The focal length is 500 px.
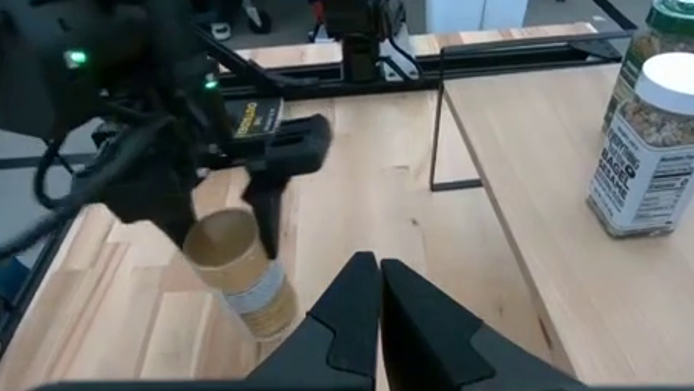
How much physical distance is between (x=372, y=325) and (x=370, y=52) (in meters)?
0.677

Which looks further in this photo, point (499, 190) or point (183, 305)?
point (183, 305)

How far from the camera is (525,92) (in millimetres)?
455

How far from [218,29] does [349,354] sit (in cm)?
278.2

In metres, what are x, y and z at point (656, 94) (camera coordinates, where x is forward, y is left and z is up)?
(0.261, -0.160, 0.053)

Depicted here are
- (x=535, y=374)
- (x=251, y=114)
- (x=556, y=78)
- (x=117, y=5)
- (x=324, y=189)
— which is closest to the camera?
(x=535, y=374)

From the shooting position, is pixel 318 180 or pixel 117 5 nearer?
pixel 117 5

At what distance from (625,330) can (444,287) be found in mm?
216

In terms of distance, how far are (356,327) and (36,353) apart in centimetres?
49.7

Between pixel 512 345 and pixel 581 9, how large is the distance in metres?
2.977

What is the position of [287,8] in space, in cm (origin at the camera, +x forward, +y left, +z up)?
(281.1, 33.7, 106.2)

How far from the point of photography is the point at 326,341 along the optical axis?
0.222 ft

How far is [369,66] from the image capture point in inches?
28.59

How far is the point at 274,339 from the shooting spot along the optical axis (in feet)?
1.440

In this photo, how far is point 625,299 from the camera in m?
0.288

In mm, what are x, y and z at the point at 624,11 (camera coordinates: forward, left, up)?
(2577, -1420, 946)

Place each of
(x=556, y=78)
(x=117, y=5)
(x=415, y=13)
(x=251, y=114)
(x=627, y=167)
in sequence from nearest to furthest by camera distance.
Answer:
(x=117, y=5)
(x=627, y=167)
(x=556, y=78)
(x=251, y=114)
(x=415, y=13)

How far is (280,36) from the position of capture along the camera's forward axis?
255.8 centimetres

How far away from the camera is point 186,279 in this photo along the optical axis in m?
0.507

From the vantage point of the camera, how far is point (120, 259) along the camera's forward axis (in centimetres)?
53.3

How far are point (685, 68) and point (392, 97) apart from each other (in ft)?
1.611

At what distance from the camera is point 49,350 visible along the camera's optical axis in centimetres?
45.5
